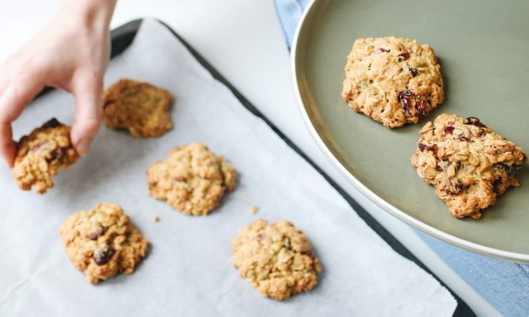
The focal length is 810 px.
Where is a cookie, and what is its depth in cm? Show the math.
Location: (466, 163)
Edges: (419, 132), (507, 188)
Size in the image = √((507 - 419)² + (188 - 132)²) = 104 px
True size ≈ 6.6 cm
Distance = focal length × true size / size in the image = 810 × 6.6 / 104 = 51.4 cm
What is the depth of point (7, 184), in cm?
73.7
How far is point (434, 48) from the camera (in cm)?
54.7
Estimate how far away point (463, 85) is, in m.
0.532
